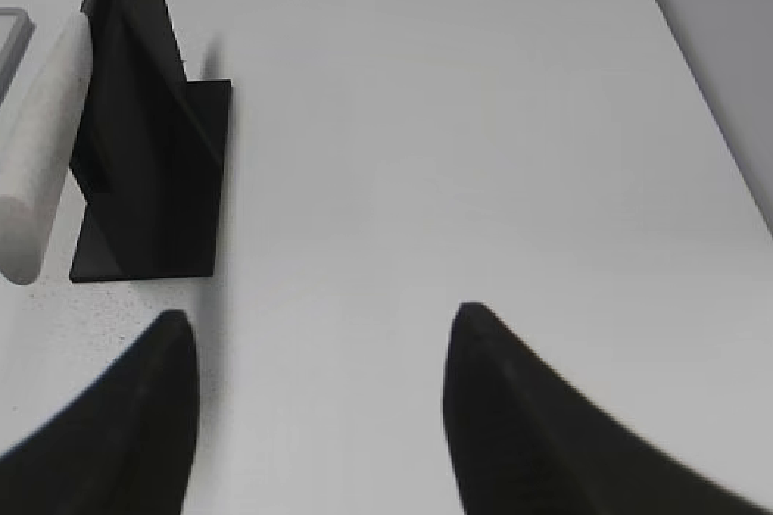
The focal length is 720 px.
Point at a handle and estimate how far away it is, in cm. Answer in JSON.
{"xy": [22, 202], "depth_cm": 24.1}
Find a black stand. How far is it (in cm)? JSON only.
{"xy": [149, 152], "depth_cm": 38.2}
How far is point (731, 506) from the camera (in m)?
0.067
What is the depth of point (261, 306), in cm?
38.3
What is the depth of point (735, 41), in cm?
44.5
